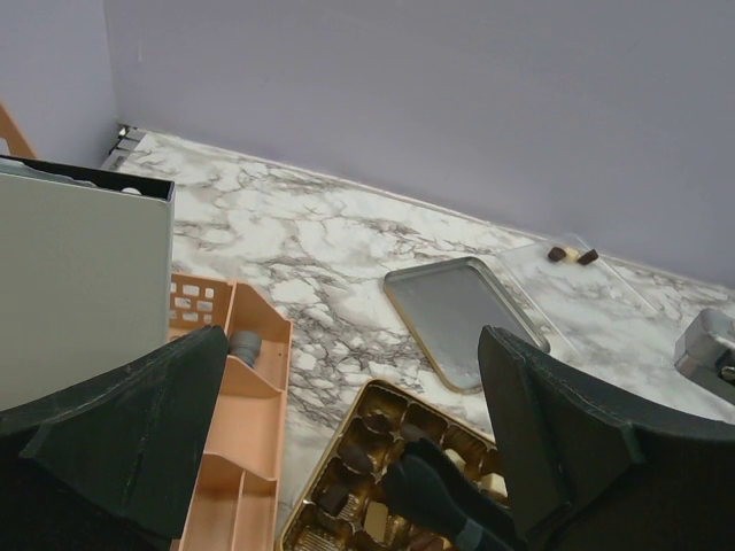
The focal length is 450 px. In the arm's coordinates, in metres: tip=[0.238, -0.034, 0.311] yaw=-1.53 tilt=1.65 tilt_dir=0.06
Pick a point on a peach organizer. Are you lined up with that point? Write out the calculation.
Peach organizer: at (227, 502)
Spot straight below the gripper: below the picture
Offset right in the picture: about -0.027 m
Offset up in the picture: about 0.035 m
Picture right, in the arm's axes = (cos(yaw), sin(yaw)) = (cos(-1.53), sin(-1.53)) = (0.041, -0.999)
Picture up, in the arm's axes = (-sin(yaw), cos(yaw)) = (0.999, 0.041)
Move = offset right * picture right + offset up * picture up = -0.027 * (0.041, -0.999) + 0.035 * (0.999, 0.041) = (0.034, 0.028) m
Target = tip + move = (0.238, -0.034) + (0.034, 0.028) = (0.272, -0.006) m
Distance to move = sqrt(0.034^2 + 0.028^2) = 0.044 m
Lined up (within 0.02 m)? 0.044 >= 0.02, so no
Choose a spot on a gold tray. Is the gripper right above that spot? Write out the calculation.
Gold tray: at (312, 528)
Spot straight below the gripper: below the picture
Offset right in the picture: about 0.045 m
Offset up in the picture: about 0.024 m
Picture right, in the arm's axes = (cos(yaw), sin(yaw)) = (cos(-1.53), sin(-1.53)) = (0.041, -0.999)
Picture up, in the arm's axes = (-sin(yaw), cos(yaw)) = (0.999, 0.041)
Move = offset right * picture right + offset up * picture up = 0.045 * (0.041, -0.999) + 0.024 * (0.999, 0.041) = (0.026, -0.044) m
Target = tip + move = (0.238, -0.034) + (0.026, -0.044) = (0.264, -0.078) m
Distance to move = sqrt(0.026^2 + (-0.044)^2) = 0.051 m
Lined up (within 0.02 m)? 0.051 >= 0.02, so no
